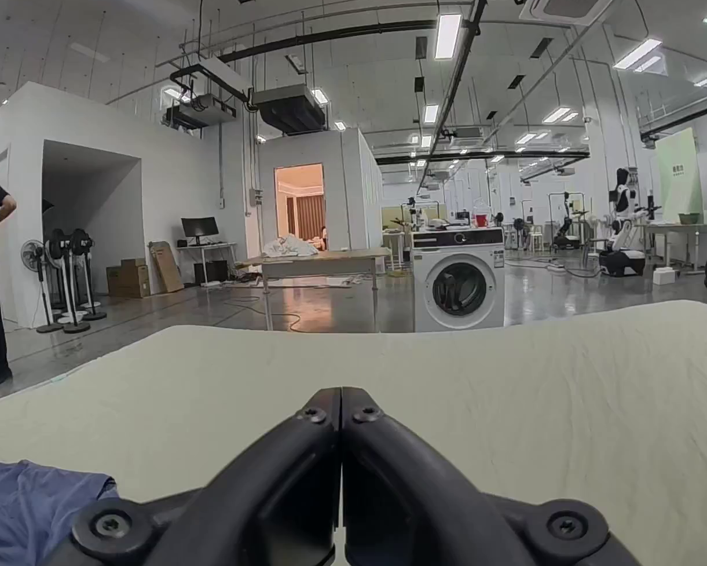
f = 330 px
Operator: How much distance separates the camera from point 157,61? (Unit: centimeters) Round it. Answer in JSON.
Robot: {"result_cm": 550}
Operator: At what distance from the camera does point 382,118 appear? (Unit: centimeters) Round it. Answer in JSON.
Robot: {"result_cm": 890}
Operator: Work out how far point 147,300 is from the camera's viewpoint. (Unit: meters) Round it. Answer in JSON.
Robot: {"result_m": 4.55}
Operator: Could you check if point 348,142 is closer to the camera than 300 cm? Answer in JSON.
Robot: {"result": false}
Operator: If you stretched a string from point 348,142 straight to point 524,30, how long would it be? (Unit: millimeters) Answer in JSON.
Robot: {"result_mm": 5070}
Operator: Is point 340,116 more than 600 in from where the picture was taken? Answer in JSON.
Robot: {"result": false}
